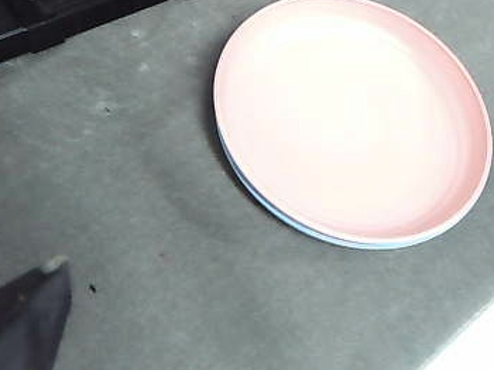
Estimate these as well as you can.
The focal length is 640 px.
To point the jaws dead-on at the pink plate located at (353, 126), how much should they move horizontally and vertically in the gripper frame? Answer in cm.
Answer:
Shift 3.1 cm to the right and 9.8 cm down.
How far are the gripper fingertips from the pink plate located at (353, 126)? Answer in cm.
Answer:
I'd put it at 34.8 cm.
